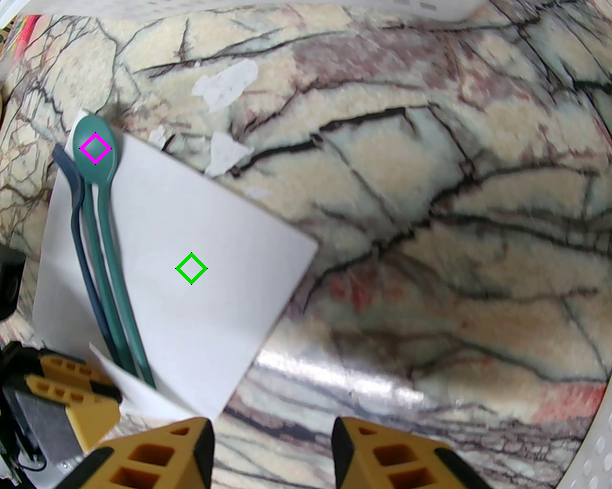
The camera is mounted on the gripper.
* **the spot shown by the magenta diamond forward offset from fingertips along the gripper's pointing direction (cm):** 10.6
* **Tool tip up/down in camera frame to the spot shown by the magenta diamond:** up
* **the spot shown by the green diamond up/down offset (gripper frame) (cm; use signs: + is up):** 0.6
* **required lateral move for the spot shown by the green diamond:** left
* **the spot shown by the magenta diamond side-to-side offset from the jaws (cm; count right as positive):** -10.5
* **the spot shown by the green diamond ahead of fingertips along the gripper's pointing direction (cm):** 7.2
